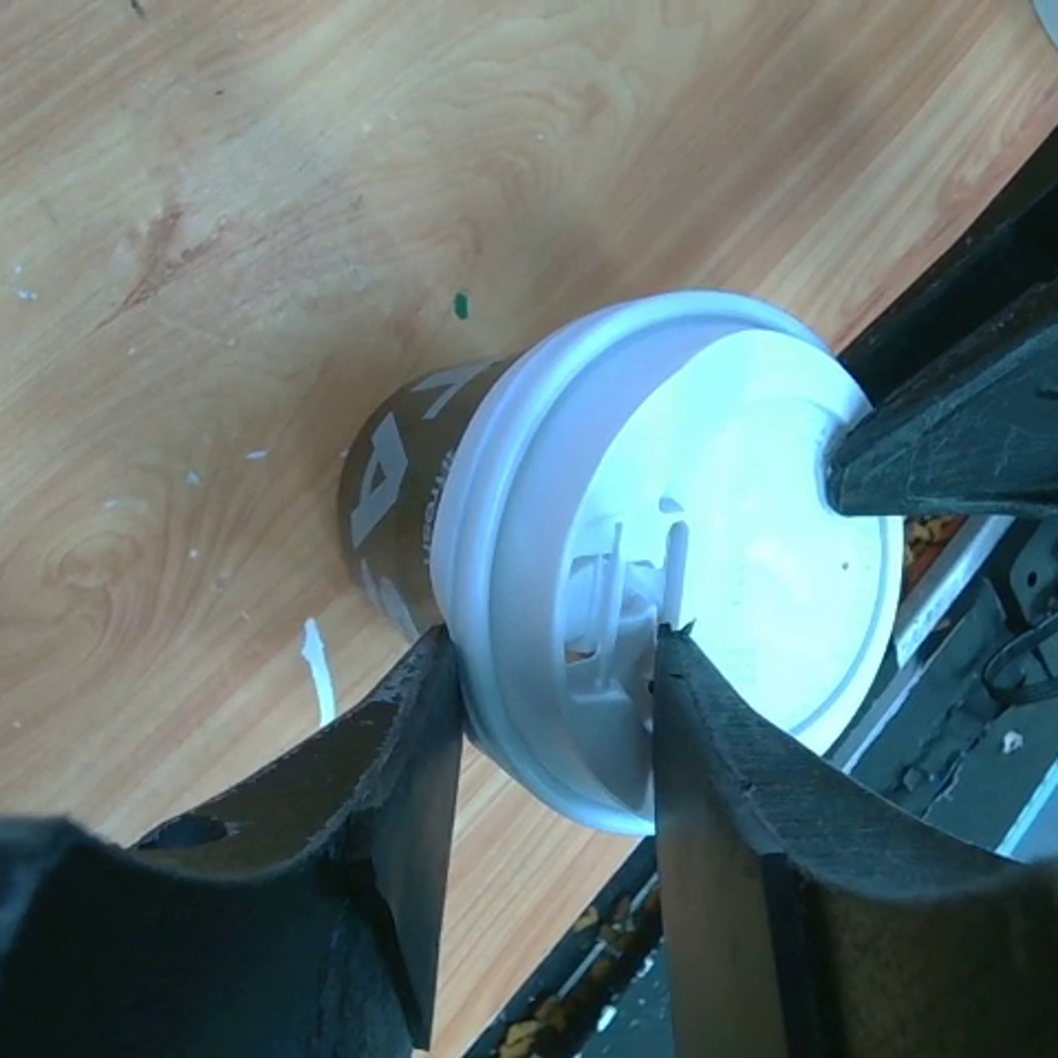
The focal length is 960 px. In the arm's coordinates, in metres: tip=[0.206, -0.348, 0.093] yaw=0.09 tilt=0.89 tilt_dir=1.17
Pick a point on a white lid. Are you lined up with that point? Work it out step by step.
White lid: pixel (635, 516)
Going straight down, the gripper lands at: (557, 649)
Error right in the picture ≈ 0.003 m
Error up in the picture ≈ 0.023 m
Picture right, in the arm's axes = (cos(yaw), sin(yaw)) = (cos(0.09), sin(0.09)) = (0.996, 0.090)
Picture up, in the arm's axes = (-sin(yaw), cos(yaw)) = (-0.090, 0.996)
Move = error right × picture right + error up × picture up = 0.003 × (0.996, 0.090) + 0.023 × (-0.090, 0.996) = (0.001, 0.023) m
Target = tip + move = (0.206, -0.348) + (0.001, 0.023) = (0.207, -0.325) m
Length of the move = √(0.001² + 0.023²) = 0.023 m
Lined up (within 0.02 m)? 0.023 ≥ 0.02, so no
